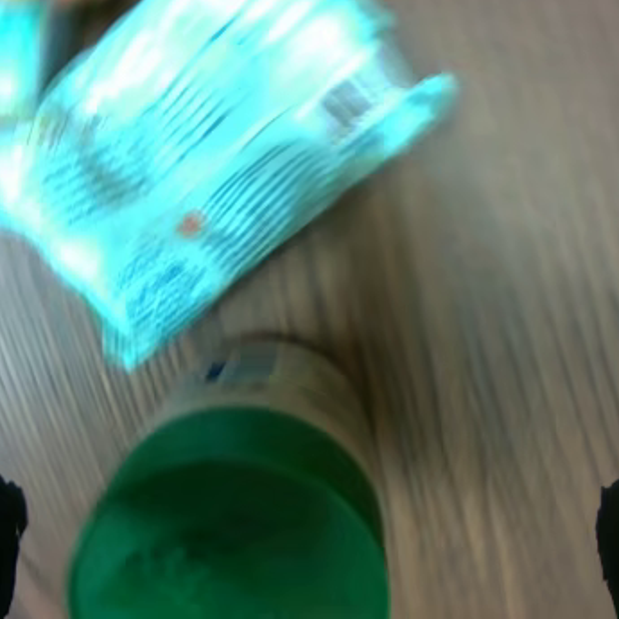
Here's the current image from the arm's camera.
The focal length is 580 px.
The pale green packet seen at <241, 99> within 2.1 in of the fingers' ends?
Nope
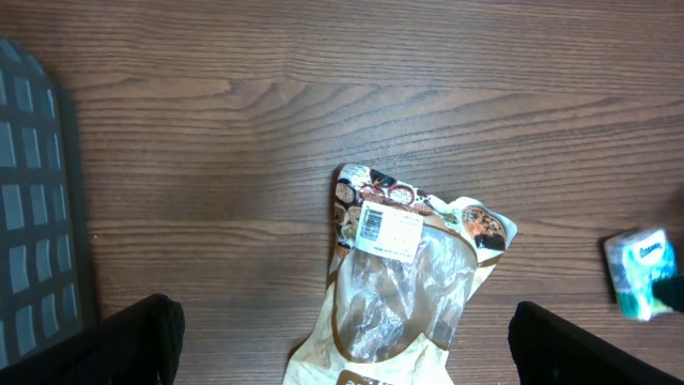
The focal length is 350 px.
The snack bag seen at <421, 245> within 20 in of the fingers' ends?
Yep
